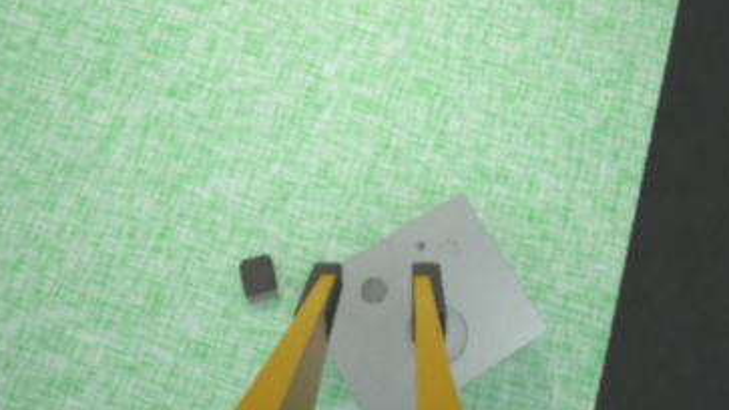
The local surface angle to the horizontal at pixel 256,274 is 0°.
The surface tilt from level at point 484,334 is 0°.
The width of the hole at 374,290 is 0.022 meters.
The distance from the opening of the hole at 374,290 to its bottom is 0.021 meters.
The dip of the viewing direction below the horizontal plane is 81°.
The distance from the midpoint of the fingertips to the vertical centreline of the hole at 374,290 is 0.013 meters.
